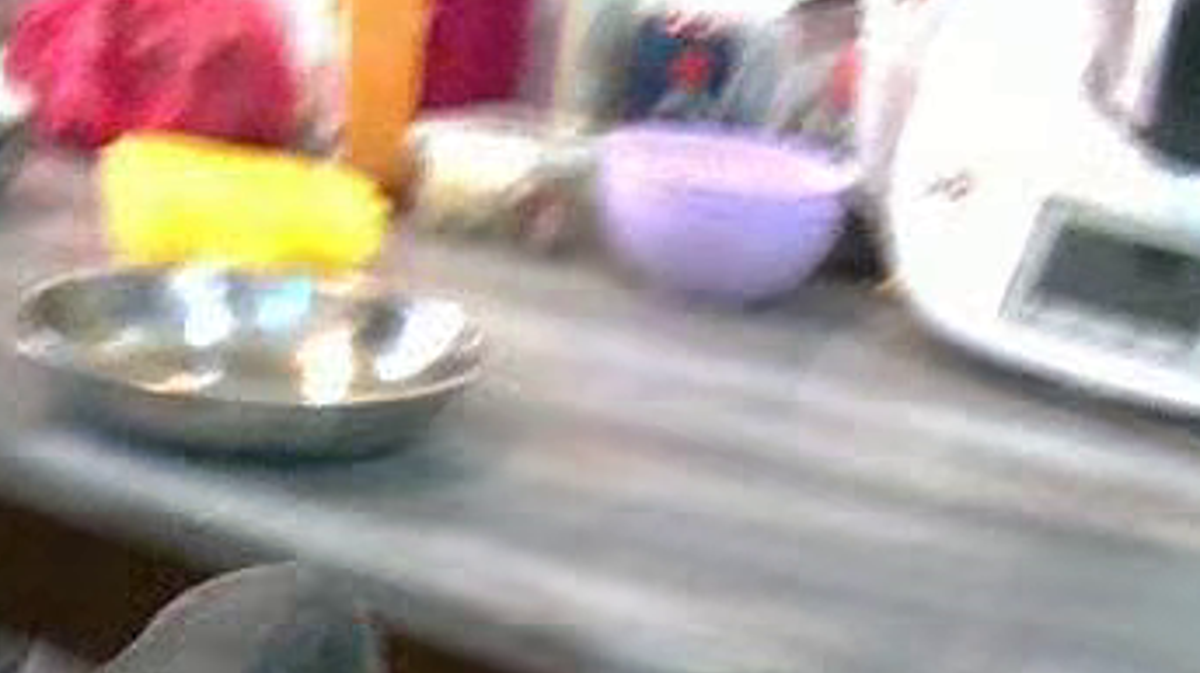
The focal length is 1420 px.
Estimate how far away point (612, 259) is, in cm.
84.6
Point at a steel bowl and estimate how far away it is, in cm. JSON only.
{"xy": [193, 357], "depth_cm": 52.1}
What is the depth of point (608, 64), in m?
1.024
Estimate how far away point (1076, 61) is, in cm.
78.8
